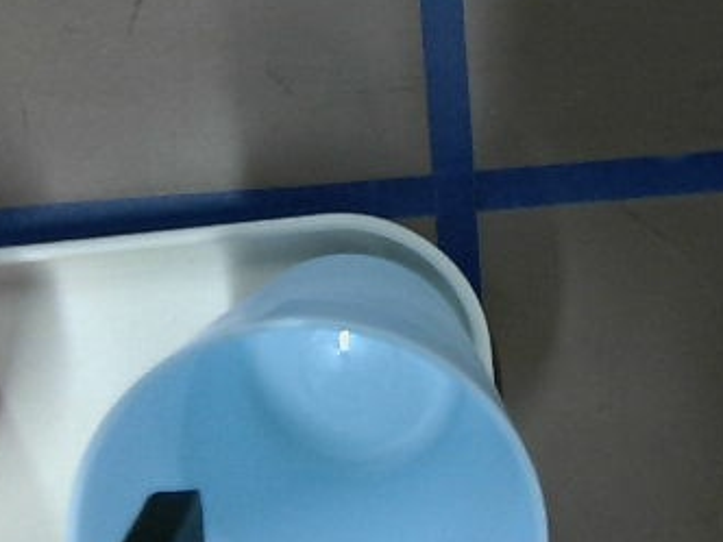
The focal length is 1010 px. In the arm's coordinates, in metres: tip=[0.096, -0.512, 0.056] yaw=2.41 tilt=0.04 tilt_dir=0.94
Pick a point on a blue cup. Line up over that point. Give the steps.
Blue cup: pixel (312, 486)
Going straight down, the gripper lands at: (498, 368)
Gap right in the image ≈ -0.039 m
Gap up in the image ≈ -0.018 m
Image right, in the arm's axes = (cos(yaw), sin(yaw)) = (cos(2.41), sin(2.41)) = (-0.744, 0.668)
Image up, in the arm's axes = (-sin(yaw), cos(yaw)) = (-0.668, -0.744)
Move = gap right · image right + gap up · image up = -0.039 · (-0.744, 0.668) + (-0.018) · (-0.668, -0.744) = (0.041, -0.013) m
Goal = tip + move = (0.096, -0.512) + (0.041, -0.013) = (0.137, -0.525) m
Length of the move = √(0.041² + (-0.013)²) = 0.043 m
Lined up already (within 0.02 m)? 0.043 ≥ 0.02, so no
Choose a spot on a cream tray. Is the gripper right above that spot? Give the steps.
Cream tray: pixel (66, 286)
Going straight down, the gripper lands at: (498, 368)
Gap right in the image ≈ -0.093 m
Gap up in the image ≈ 0.020 m
Image right, in the arm's axes = (cos(yaw), sin(yaw)) = (cos(2.41), sin(2.41)) = (-0.744, 0.668)
Image up, in the arm's axes = (-sin(yaw), cos(yaw)) = (-0.668, -0.744)
Move = gap right · image right + gap up · image up = -0.093 · (-0.744, 0.668) + 0.020 · (-0.668, -0.744) = (0.056, -0.077) m
Goal = tip + move = (0.096, -0.512) + (0.056, -0.077) = (0.152, -0.589) m
Length of the move = √(0.056² + (-0.077)²) = 0.095 m
Lined up (within 0.02 m)? 0.095 ≥ 0.02, so no
